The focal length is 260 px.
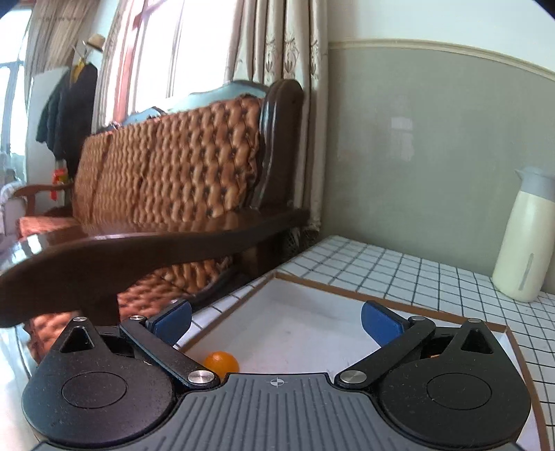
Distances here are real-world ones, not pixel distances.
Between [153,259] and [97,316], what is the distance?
4.38 inches

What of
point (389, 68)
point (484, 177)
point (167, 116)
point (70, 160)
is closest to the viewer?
point (484, 177)

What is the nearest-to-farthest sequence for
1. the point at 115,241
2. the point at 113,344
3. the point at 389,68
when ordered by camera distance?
the point at 113,344 < the point at 115,241 < the point at 389,68

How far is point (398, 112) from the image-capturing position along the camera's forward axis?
538mm

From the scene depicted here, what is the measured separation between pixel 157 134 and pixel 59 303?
0.762 m

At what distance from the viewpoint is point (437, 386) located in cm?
5.0

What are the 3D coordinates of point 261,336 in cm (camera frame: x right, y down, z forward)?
(-1.9, 10.9, 27.8)

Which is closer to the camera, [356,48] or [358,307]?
[358,307]

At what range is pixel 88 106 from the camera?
1333 mm

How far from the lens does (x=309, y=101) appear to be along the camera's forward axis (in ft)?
1.995

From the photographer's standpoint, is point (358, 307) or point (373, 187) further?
point (373, 187)

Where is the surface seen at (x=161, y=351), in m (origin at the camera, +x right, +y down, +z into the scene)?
(-0.036, 0.035, 0.070)

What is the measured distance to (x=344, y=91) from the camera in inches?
23.40

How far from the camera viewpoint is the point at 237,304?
0.268 m

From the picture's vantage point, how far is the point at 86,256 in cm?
21.9

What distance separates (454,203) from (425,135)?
0.178m

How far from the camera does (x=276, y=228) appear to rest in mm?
539

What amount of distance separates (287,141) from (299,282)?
404 mm

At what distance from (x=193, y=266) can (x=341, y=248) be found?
1.209 ft

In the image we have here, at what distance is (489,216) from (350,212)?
0.374 m

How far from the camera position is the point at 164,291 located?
631 mm

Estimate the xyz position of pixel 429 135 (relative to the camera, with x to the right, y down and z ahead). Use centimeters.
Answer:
(36.6, -25.1, 50.8)

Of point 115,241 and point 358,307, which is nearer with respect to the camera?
point 115,241
